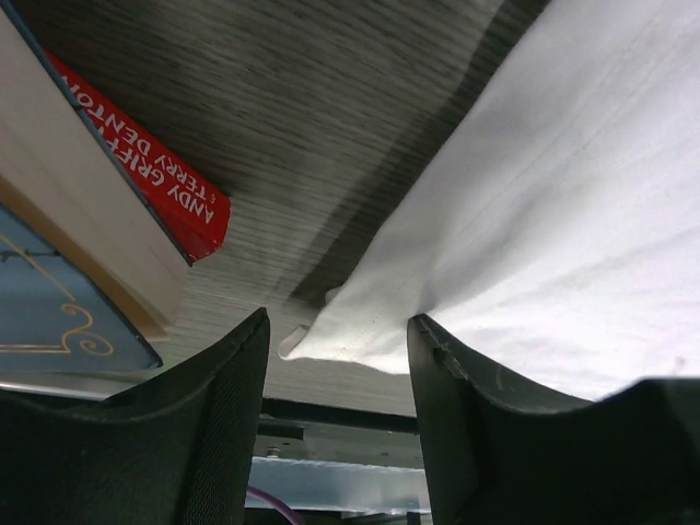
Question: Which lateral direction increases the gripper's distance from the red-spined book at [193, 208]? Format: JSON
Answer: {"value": "right"}

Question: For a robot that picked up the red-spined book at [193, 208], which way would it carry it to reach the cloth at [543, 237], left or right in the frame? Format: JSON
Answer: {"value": "right"}

